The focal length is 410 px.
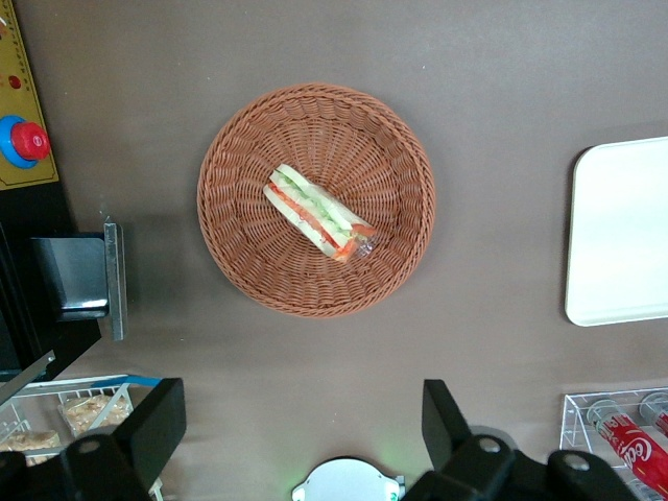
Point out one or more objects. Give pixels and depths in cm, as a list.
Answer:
- basket (247, 137): 49.6 cm

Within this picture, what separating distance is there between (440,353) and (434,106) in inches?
14.31

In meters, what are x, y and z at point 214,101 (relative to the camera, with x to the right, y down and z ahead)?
(-0.155, -0.196, 0.512)

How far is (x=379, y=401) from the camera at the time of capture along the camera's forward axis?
663mm

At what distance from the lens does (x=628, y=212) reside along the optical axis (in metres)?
0.55

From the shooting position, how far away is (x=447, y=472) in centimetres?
9.0

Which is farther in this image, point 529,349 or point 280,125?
point 529,349

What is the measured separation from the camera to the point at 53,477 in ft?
0.32

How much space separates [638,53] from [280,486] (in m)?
0.84

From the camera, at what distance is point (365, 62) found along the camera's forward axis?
0.49 m

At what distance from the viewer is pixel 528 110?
1.682 ft

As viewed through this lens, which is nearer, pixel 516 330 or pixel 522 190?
pixel 522 190

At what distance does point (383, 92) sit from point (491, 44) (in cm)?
14.0

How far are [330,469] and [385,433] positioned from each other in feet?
0.35

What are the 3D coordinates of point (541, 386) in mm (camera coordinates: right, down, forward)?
(331, 212, 651)

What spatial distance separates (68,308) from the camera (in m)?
0.52

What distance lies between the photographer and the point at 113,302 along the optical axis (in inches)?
19.72

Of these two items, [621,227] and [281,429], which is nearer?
[621,227]
